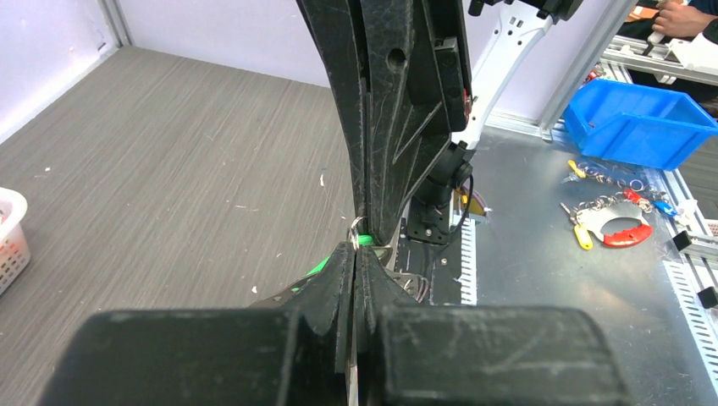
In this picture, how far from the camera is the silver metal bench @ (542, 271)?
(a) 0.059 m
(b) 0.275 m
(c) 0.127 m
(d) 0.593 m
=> d
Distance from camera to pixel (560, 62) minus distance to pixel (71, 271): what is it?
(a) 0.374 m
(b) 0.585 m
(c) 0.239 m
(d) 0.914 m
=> c
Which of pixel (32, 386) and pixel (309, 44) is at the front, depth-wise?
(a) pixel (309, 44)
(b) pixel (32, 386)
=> b
